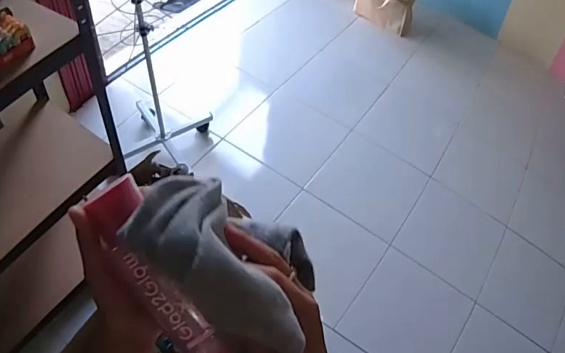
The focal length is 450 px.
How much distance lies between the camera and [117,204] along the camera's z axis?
0.294 m

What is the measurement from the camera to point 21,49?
77.5cm

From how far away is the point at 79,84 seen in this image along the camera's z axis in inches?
66.91

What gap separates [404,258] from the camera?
1532mm

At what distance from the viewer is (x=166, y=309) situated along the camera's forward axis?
0.297m

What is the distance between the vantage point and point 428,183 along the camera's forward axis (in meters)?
1.775

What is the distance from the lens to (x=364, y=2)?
231.6 cm
